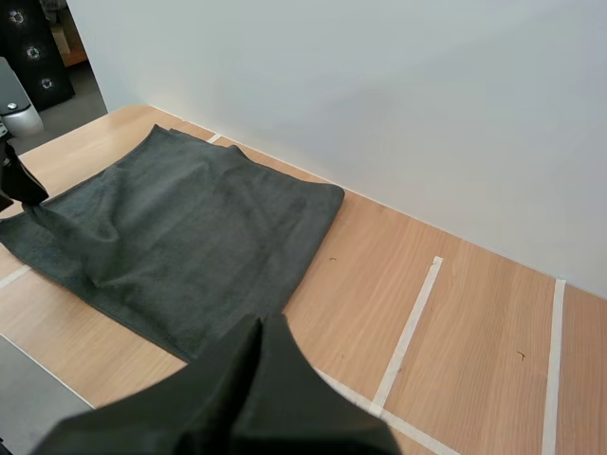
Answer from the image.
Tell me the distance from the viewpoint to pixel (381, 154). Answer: 54.0 centimetres
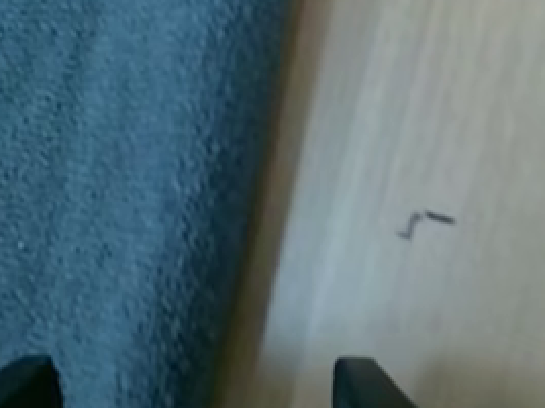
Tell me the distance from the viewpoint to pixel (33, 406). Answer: 10.5 centimetres
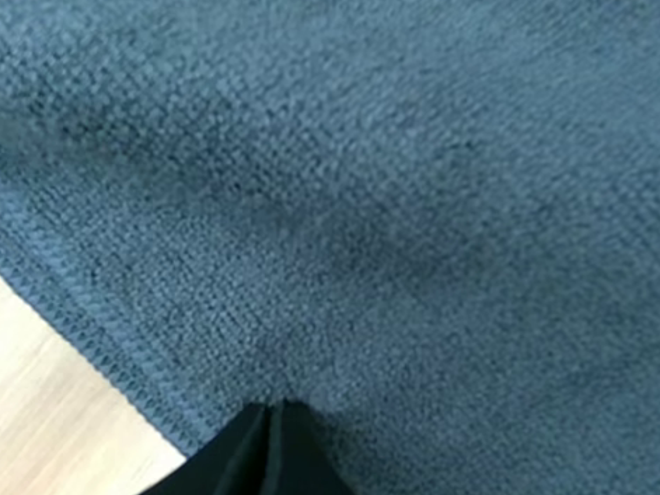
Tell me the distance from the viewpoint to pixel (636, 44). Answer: 10.3 centimetres
